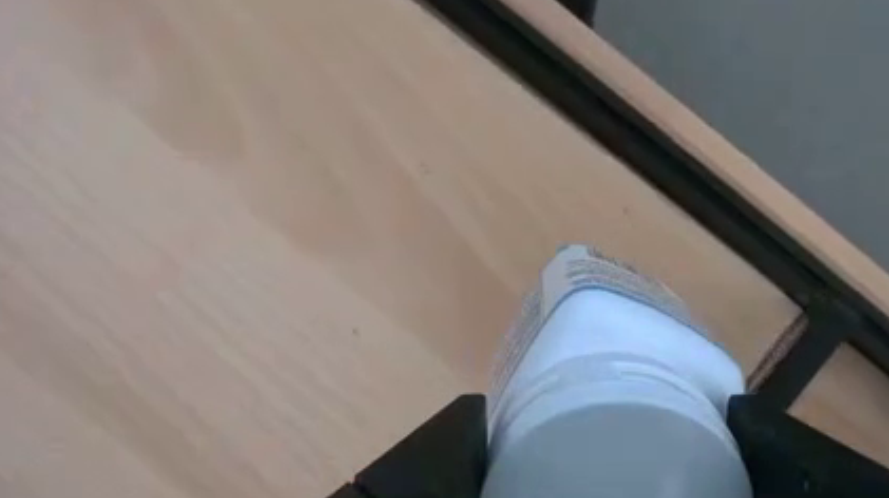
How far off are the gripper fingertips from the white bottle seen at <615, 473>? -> about 22 millimeters
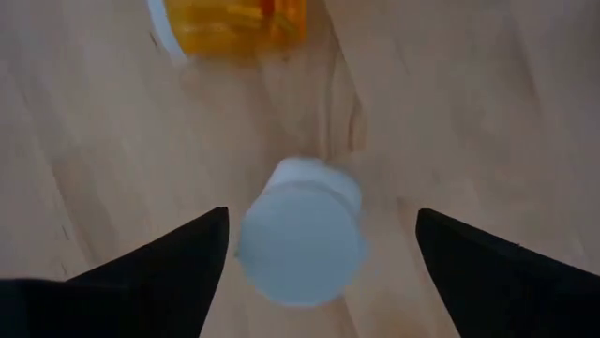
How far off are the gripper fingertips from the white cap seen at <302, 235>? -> about 19 millimeters
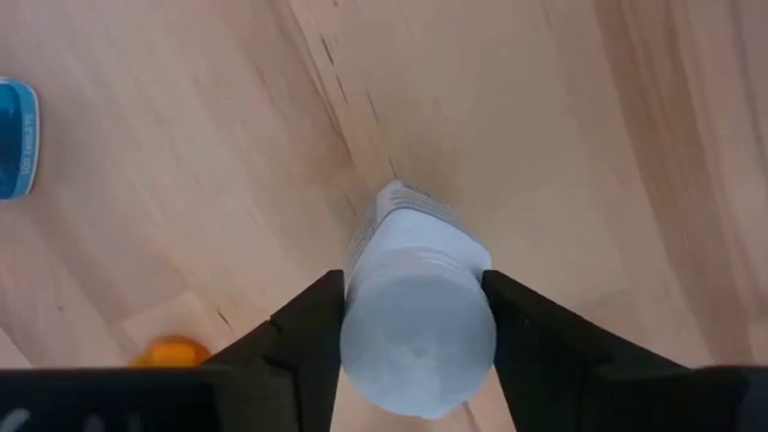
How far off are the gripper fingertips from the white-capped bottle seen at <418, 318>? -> about 19 millimeters
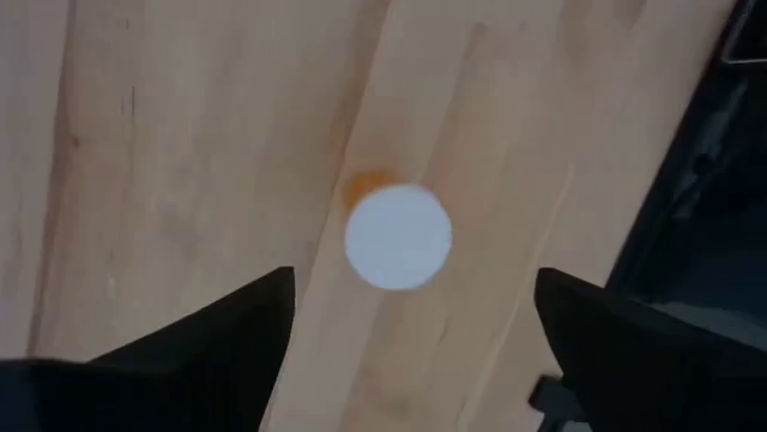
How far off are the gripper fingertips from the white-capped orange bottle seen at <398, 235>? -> about 57 millimeters
